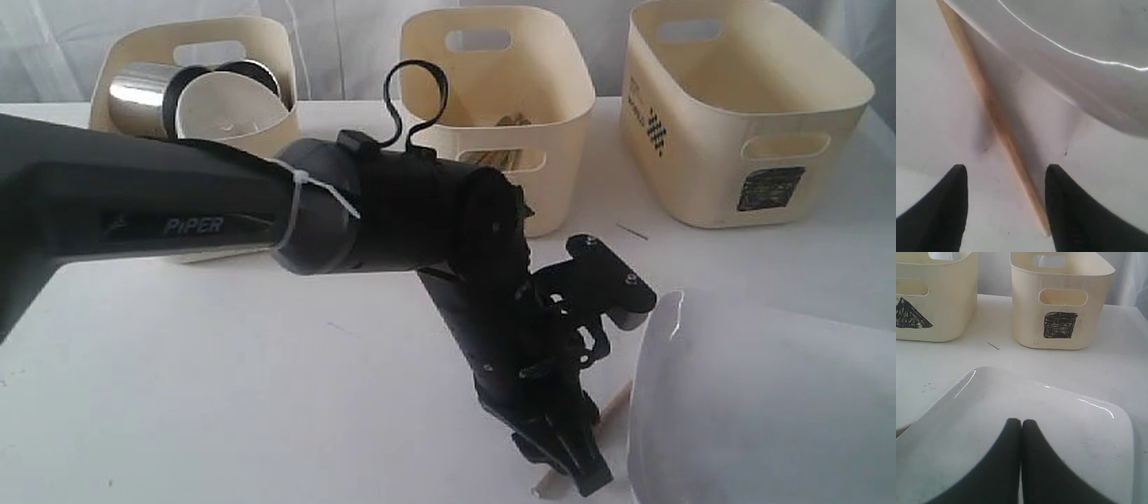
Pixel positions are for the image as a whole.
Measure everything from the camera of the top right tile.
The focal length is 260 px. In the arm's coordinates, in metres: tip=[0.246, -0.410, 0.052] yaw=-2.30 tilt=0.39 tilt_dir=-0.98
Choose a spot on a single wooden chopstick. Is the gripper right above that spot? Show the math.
Single wooden chopstick: pixel (993, 113)
Where the gripper would land: (1003, 174)
Offset right in the image ≈ -0.005 m
Offset up in the image ≈ 0.033 m
Image right, in the arm's axes = (cos(yaw), sin(yaw)) = (cos(-2.30), sin(-2.30)) = (-0.666, -0.746)
Image up, in the arm's axes = (-sin(yaw), cos(yaw)) = (0.746, -0.666)
Move = offset right · image right + offset up · image up = -0.005 · (-0.666, -0.746) + 0.033 · (0.746, -0.666) = (0.028, -0.018) m
New position = tip + move = (0.246, -0.410) + (0.028, -0.018) = (0.274, -0.428) m
Length of the move = √(0.028² + (-0.018)²) = 0.033 m
Lined up (within 0.02 m)? 0.033 ≥ 0.02, so no
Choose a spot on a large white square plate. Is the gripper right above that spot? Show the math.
Large white square plate: pixel (1088, 37)
Where the gripper would land: (1003, 174)
Offset right in the image ≈ 0.046 m
Offset up in the image ≈ 0.075 m
Image right, in the arm's axes = (cos(yaw), sin(yaw)) = (cos(-2.30), sin(-2.30)) = (-0.666, -0.746)
Image up, in the arm's axes = (-sin(yaw), cos(yaw)) = (0.746, -0.666)
Move = offset right · image right + offset up · image up = 0.046 · (-0.666, -0.746) + 0.075 · (0.746, -0.666) = (0.025, -0.084) m
New position = tip + move = (0.246, -0.410) + (0.025, -0.084) = (0.271, -0.494) m
Length of the move = √(0.025² + (-0.084)²) = 0.088 m
Lined up (within 0.02 m)? 0.088 ≥ 0.02, so no
